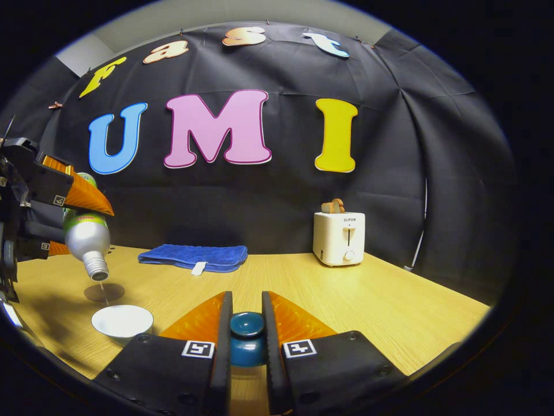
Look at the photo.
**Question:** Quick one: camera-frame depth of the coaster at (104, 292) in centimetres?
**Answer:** 23.2 cm

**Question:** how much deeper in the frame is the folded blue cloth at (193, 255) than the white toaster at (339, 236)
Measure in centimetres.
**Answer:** 8.7 cm

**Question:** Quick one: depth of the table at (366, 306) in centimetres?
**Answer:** 26.9 cm

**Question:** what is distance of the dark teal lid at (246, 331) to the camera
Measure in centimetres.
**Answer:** 8.3 cm

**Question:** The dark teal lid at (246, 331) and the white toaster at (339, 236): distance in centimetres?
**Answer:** 45.8 cm

